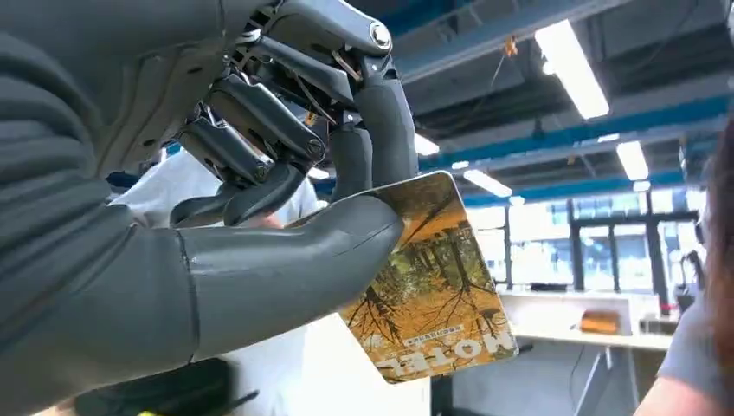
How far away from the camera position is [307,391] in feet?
1.238

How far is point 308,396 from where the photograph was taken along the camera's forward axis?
376 millimetres

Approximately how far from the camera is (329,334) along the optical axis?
0.405 metres

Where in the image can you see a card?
(436, 299)
